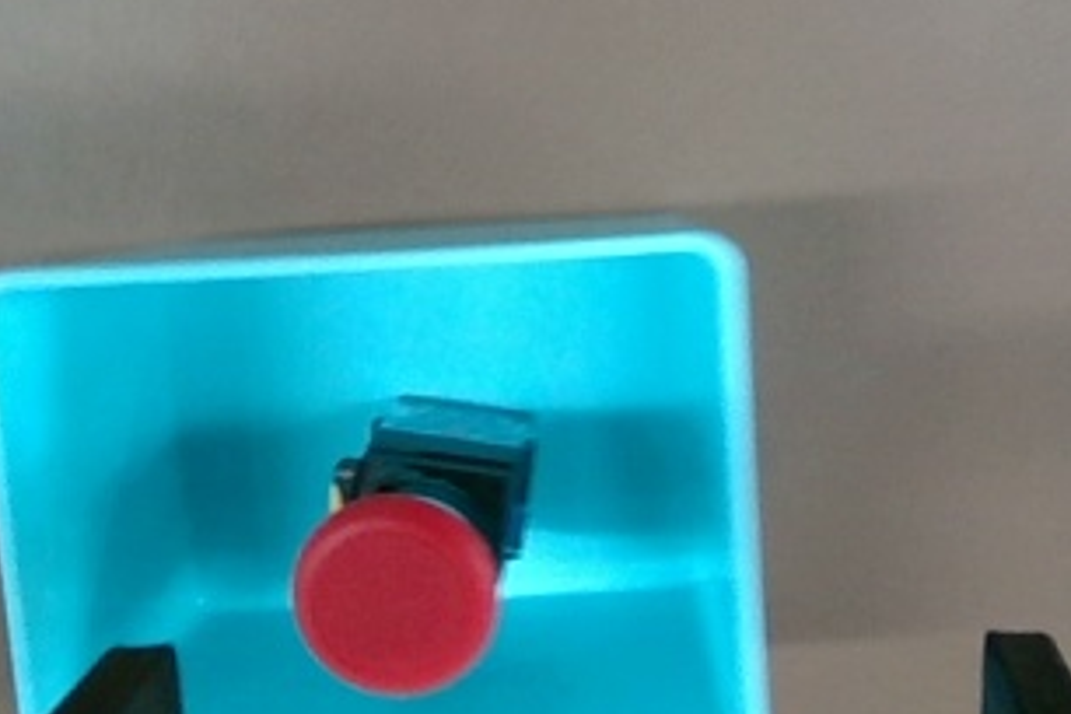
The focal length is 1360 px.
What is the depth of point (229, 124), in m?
0.317
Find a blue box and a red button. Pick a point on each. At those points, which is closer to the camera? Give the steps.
Blue box: at (169, 397), depth: about 32.1 cm
Red button: at (397, 607), depth: about 24.8 cm
Comparison: 24.8 < 32.1
Closer: red button
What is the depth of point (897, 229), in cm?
32.0
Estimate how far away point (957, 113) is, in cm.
31.7
